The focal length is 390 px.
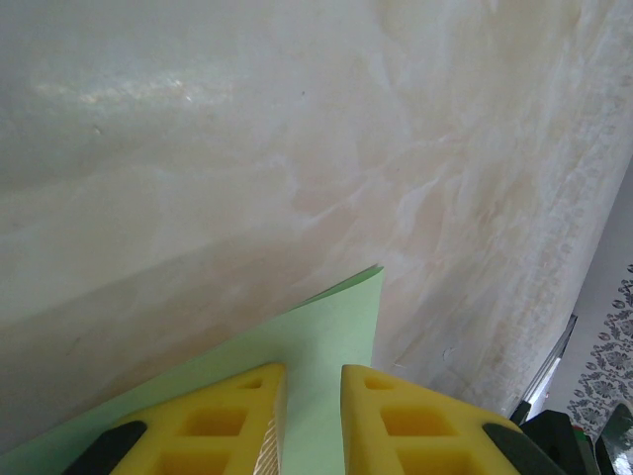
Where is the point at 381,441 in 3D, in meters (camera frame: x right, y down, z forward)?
(0.011, 0.031, 0.059)

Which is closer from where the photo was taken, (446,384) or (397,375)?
(397,375)

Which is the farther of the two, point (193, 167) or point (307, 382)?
point (307, 382)

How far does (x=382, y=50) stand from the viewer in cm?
8.2

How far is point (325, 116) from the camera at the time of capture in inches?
3.00

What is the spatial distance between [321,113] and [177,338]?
5.0 centimetres

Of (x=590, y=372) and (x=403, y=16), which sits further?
(x=590, y=372)

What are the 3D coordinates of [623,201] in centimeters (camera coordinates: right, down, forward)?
(41.9, -5.3, 51.4)

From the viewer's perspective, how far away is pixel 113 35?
0.152 feet

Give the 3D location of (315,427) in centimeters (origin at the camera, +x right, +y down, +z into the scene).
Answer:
(0.2, 5.6, 11.6)

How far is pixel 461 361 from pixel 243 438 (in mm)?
178

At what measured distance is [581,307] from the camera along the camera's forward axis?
1.946 ft

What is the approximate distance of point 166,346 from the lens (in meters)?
0.07

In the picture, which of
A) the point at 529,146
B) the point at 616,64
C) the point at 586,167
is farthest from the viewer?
the point at 586,167

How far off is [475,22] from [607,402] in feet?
2.40

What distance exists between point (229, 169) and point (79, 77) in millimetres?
25

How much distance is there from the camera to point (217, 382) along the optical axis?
3.12 inches

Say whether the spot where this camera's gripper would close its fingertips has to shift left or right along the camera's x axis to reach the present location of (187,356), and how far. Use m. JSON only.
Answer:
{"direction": "left", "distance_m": 0.023}

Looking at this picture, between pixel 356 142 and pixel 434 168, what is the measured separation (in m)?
0.04

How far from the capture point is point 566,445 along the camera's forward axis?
15.0 centimetres

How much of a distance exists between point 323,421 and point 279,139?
0.09 meters

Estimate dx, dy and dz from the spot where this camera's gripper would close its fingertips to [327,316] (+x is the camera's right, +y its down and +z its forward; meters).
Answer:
(0.004, -0.015, 0.007)

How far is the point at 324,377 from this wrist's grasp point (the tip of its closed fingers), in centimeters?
1.7

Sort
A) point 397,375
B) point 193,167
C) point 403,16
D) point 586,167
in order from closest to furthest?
point 193,167, point 403,16, point 397,375, point 586,167

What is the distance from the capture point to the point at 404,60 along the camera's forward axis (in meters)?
0.09

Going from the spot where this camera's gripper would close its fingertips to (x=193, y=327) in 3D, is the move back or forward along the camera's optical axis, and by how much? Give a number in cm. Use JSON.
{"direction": "back", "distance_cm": 2.4}

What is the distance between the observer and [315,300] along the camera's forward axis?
0.309 ft
